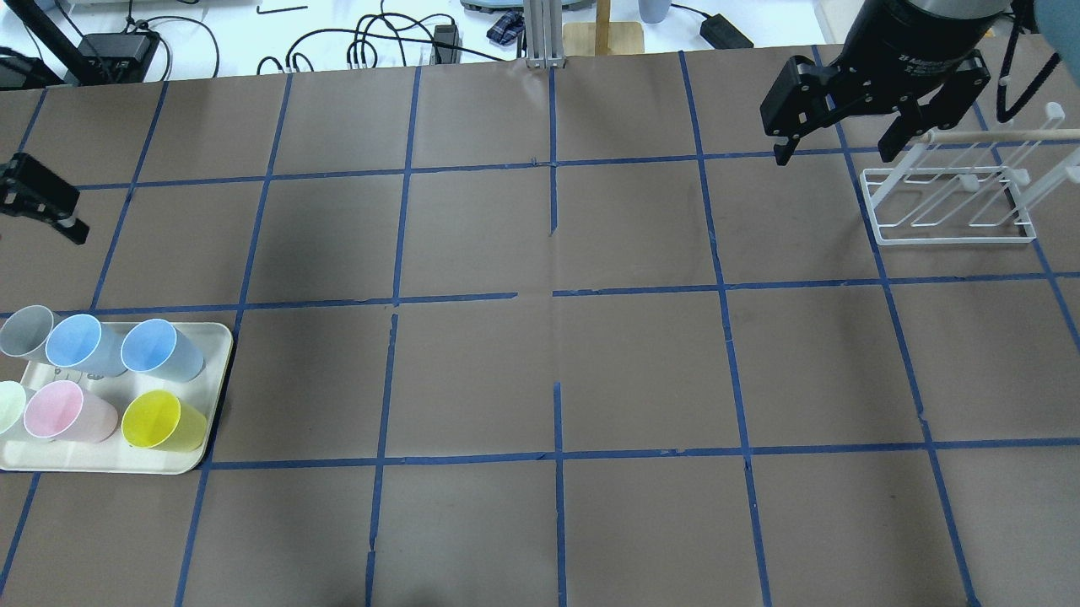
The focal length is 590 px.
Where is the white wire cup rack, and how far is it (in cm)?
(958, 192), 90.4 cm
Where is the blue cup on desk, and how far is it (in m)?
(652, 11), 1.181 m
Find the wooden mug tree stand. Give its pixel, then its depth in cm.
(602, 36), 113.7 cm
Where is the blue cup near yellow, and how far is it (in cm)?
(154, 346), 83.7 cm
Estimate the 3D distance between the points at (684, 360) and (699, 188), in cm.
29.5
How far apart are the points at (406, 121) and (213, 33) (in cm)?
59.4
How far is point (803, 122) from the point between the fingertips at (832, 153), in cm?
7.4
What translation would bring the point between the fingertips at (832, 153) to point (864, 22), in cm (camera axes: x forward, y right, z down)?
-13.0, -4.3, -5.3
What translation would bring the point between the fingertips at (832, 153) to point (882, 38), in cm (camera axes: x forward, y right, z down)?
-14.0, -3.7, -3.8
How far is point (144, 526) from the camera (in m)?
0.77
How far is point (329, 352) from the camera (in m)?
0.87
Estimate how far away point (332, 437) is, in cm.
81.0
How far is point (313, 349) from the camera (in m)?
0.87
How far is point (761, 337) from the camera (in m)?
0.83
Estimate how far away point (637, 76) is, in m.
1.04
